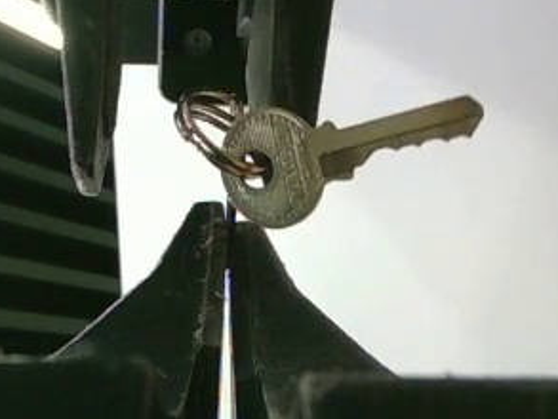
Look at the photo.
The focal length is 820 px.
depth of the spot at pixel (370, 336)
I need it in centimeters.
81.0 cm
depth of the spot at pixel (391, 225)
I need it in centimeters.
82.1 cm
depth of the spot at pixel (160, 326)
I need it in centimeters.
9.1 cm
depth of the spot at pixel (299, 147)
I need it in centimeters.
10.9 cm
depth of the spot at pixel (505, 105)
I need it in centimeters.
78.5 cm
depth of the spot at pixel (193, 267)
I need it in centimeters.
11.2 cm
